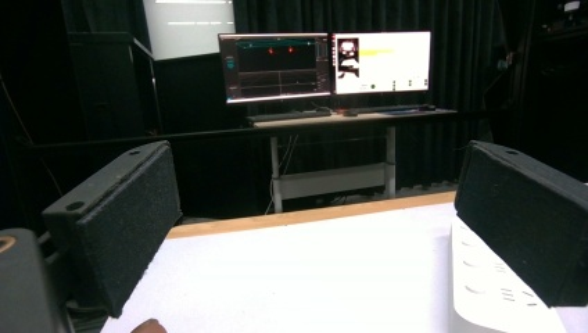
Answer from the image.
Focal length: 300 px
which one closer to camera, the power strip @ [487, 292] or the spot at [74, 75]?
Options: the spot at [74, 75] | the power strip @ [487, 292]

the power strip @ [487, 292]

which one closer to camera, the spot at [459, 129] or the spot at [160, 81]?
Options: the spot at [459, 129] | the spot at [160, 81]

the spot at [160, 81]

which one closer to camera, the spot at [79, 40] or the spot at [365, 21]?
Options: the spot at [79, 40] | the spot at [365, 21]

the spot at [79, 40]

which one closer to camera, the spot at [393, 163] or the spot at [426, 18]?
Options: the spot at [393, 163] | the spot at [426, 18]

the spot at [393, 163]

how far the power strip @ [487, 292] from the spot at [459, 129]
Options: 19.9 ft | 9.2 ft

9.2 ft

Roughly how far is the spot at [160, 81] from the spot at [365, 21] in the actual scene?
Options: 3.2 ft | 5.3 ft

5.3 ft

